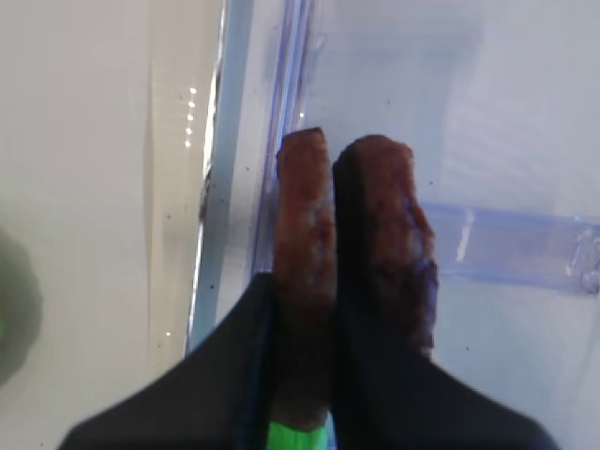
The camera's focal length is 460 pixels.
Input: How far away from the viewer does the surface at (392, 304) sit? [millimeters] Number only.
Output: 103
Input: Report the depth value at the surface at (523, 358). [millimeters] Number only.
Output: 227
Input: The surface at (247, 237) is how far from the camera? [millimeters] Number only.
Output: 196
Input: How much is the distance from the surface at (232, 15) to the surface at (326, 223)? [millimeters] Number only.
Output: 109
Input: How far from the camera would you say the surface at (326, 223) is? [millimeters] Number only.
Output: 103
Input: Does the surface at (232, 15) fall at a range of less than 400 millimetres from the camera?
Output: yes
Input: So how far away from us is the surface at (125, 241) in this picture? [millimeters] Number only.
Output: 189
